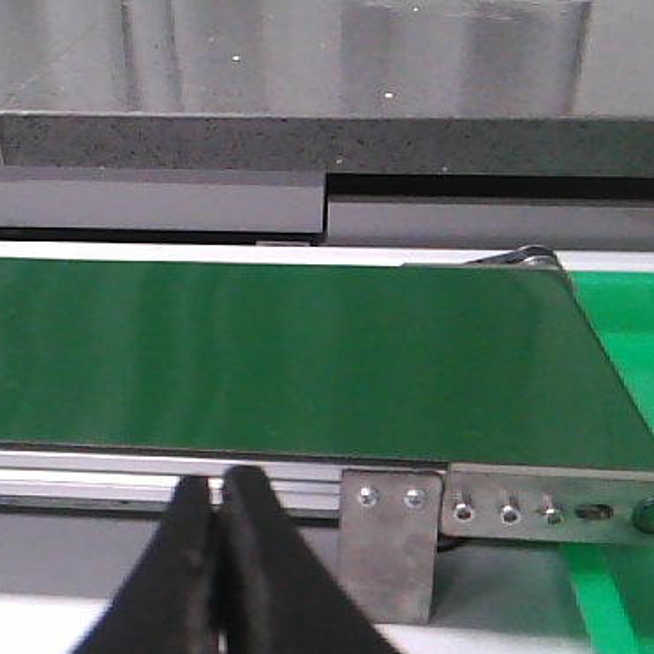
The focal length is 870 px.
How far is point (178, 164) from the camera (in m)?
0.585
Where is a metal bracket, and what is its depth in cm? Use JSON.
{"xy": [388, 506], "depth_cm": 29.6}
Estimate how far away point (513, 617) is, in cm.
32.2
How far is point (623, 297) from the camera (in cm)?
48.7
